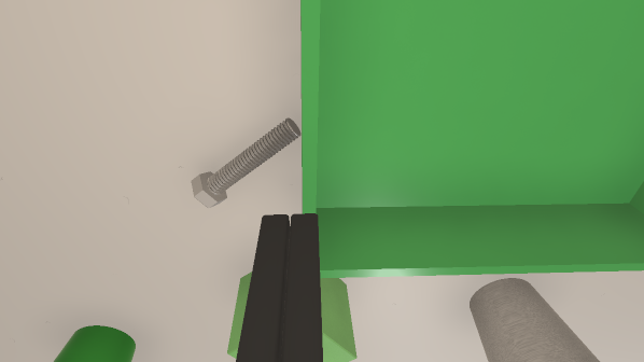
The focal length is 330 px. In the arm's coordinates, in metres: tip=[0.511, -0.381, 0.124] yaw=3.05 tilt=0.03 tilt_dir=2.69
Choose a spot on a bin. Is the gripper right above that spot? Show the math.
Bin: at (480, 123)
Spot straight below the gripper: (294, 138)
Gap right in the picture ≈ 0.104 m
Gap up in the picture ≈ 0.006 m
Picture right, in the arm's axes = (cos(yaw), sin(yaw)) = (cos(3.05), sin(3.05)) = (-0.996, 0.091)
Picture up, in the arm's axes = (-sin(yaw), cos(yaw)) = (-0.091, -0.996)
Move = gap right * picture right + gap up * picture up = 0.104 * (-0.996, 0.091) + 0.006 * (-0.091, -0.996) = (-0.104, 0.003) m
Goal = tip + move = (0.511, -0.381) + (-0.104, 0.003) = (0.407, -0.378) m
Length of the move = sqrt((-0.104)^2 + 0.003^2) = 0.104 m
Lined up (within 0.02 m)? 0.104 >= 0.02, so no
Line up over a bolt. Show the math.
Bolt: at (242, 164)
Spot straight below the gripper: (294, 138)
Gap right in the picture ≈ -0.027 m
Gap up in the picture ≈ -0.008 m
Picture right, in the arm's axes = (cos(yaw), sin(yaw)) = (cos(3.05), sin(3.05)) = (-0.996, 0.091)
Picture up, in the arm's axes = (-sin(yaw), cos(yaw)) = (-0.091, -0.996)
Move = gap right * picture right + gap up * picture up = -0.027 * (-0.996, 0.091) + (-0.008) * (-0.091, -0.996) = (0.028, 0.006) m
Goal = tip + move = (0.511, -0.381) + (0.028, 0.006) = (0.539, -0.375) m
Length of the move = sqrt(0.028^2 + 0.006^2) = 0.029 m
Lined up before moving (within 0.02 m)? 0.029 >= 0.02, so no
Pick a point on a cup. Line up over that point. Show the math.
Cup: at (522, 325)
Spot straight below the gripper: (294, 138)
Gap right in the picture ≈ 0.148 m
Gap up in the picture ≈ -0.130 m
Picture right, in the arm's axes = (cos(yaw), sin(yaw)) = (cos(3.05), sin(3.05)) = (-0.996, 0.091)
Picture up, in the arm's axes = (-sin(yaw), cos(yaw)) = (-0.091, -0.996)
Move = gap right * picture right + gap up * picture up = 0.148 * (-0.996, 0.091) + (-0.130) * (-0.091, -0.996) = (-0.136, 0.143) m
Goal = tip + move = (0.511, -0.381) + (-0.136, 0.143) = (0.375, -0.238) m
Length of the move = sqrt((-0.136)^2 + 0.143^2) = 0.197 m
Lined up before moving (within 0.02 m)? 0.197 >= 0.02, so no
